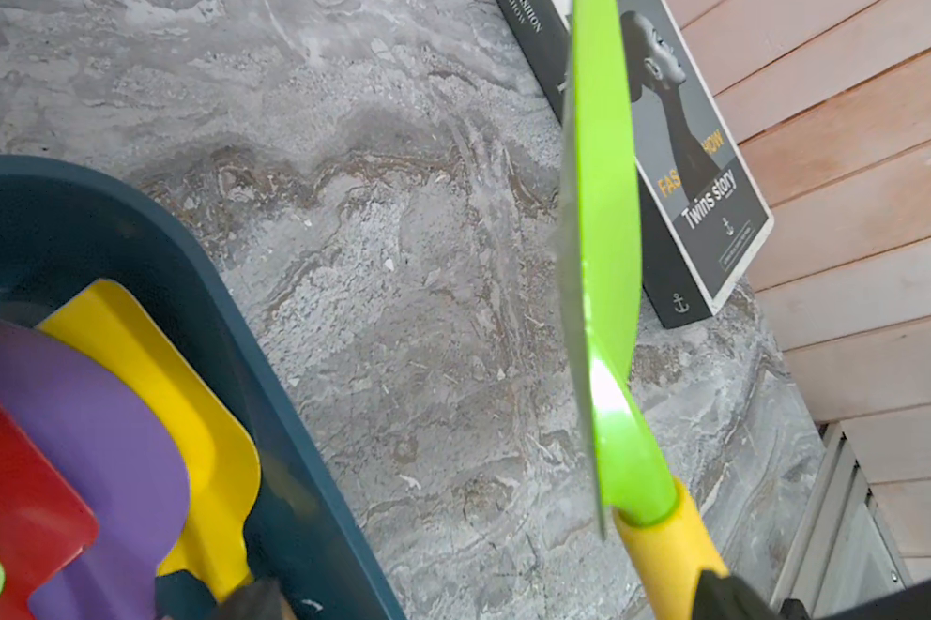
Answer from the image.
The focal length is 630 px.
**Hey, is the yellow handle @ 669,551 within 3 cm of your fingertips right now?
A: Yes
B: No**
B

**the storage box @ 707,219 less than 75 cm from the end effector fingertips
A: Yes
B: No**
A

